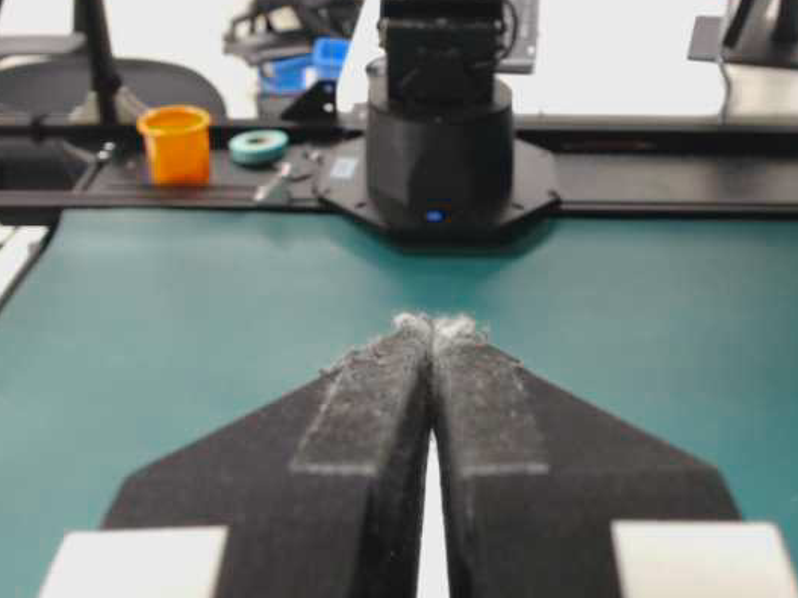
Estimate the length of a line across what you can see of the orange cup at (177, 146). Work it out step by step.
Actual size ~ 5.3 cm
Edges: (146, 146), (209, 146)
Size in pixels = 209 - 146 = 63 px
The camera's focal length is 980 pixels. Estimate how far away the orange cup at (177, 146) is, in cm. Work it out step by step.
Distance = focal length * actual size / size in pixels = 980 * 5.3 / 63 = 82.4 cm
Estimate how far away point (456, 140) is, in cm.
74.0
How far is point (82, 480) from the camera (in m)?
0.540
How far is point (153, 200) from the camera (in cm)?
82.9
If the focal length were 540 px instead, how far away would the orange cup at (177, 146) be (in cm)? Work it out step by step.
Distance = focal length * actual size / size in pixels = 540 * 5.3 / 63 = 45.4 cm
